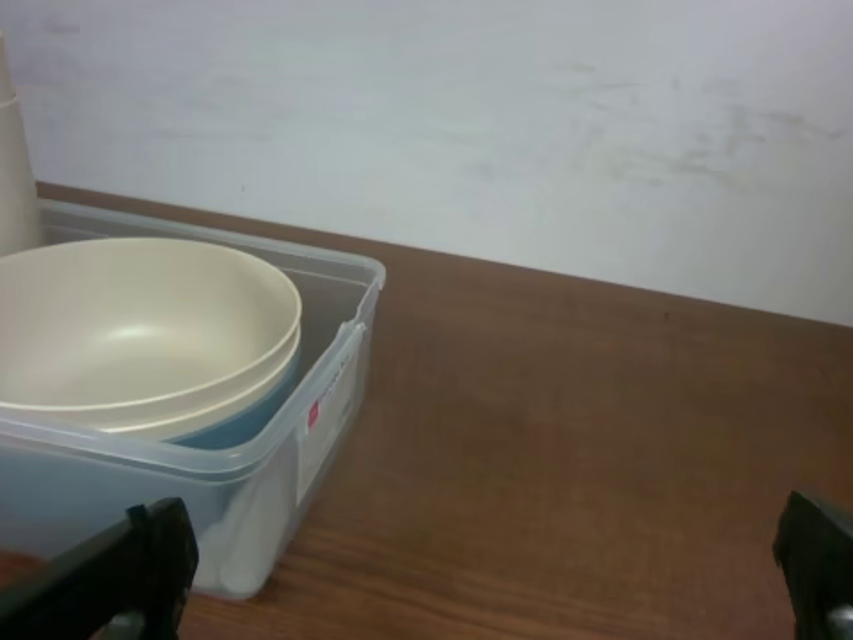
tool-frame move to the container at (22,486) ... left by 18.1 cm, down by 8.5 cm, forward by 10.7 cm
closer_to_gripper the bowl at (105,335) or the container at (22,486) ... the container
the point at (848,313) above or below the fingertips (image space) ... above
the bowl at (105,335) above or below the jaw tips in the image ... above
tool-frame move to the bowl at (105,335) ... left by 22.7 cm, down by 8.4 cm, forward by 24.1 cm
